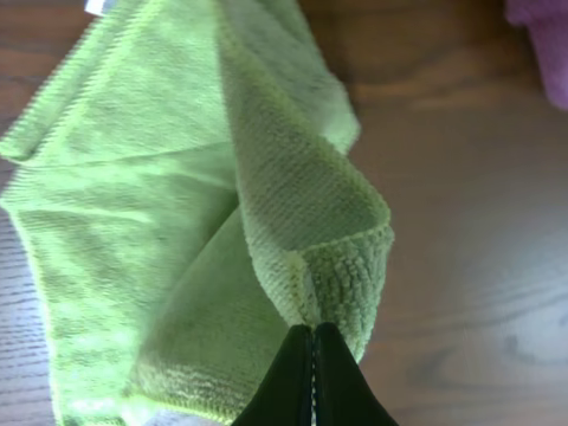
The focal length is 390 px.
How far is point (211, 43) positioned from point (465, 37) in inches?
5.89

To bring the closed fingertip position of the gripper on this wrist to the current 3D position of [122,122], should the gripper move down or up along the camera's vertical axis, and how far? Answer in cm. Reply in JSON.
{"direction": "up", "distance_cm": 8.2}

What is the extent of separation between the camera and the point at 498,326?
0.949ft

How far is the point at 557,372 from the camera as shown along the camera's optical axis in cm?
31.5

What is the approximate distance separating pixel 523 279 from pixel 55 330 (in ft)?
1.050

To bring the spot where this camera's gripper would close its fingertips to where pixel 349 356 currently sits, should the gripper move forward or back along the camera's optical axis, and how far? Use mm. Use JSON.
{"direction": "back", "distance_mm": 20}

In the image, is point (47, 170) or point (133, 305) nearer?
point (47, 170)

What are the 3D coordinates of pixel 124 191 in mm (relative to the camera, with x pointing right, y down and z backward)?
(-86, -12, -215)

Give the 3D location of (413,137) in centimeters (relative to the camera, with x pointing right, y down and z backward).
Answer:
(8.1, -4.7, -23.5)

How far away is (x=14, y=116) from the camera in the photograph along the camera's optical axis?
196mm

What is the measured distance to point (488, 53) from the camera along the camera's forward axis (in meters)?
0.228

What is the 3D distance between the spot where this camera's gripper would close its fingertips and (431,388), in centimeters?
25.1

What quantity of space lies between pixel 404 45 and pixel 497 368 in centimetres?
26.2

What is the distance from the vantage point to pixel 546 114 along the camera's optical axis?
0.805 ft

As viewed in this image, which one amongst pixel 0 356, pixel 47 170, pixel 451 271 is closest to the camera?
pixel 47 170

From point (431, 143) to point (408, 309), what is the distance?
0.386 ft

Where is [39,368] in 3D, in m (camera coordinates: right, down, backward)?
(-0.143, 0.091, -0.233)

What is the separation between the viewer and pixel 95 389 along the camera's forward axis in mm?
242

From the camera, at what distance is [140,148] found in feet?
0.688

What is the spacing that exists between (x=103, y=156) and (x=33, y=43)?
6.0 centimetres

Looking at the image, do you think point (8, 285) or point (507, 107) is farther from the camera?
point (507, 107)

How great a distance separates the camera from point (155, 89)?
20.3 centimetres

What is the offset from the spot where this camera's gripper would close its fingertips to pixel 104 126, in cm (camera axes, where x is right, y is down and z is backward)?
(-9.8, -8.0, -10.9)

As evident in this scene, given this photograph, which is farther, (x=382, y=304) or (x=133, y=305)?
(x=382, y=304)

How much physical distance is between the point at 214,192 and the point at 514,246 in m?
0.218

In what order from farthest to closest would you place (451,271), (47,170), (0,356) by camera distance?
(451,271)
(0,356)
(47,170)

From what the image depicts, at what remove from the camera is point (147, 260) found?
22.7cm
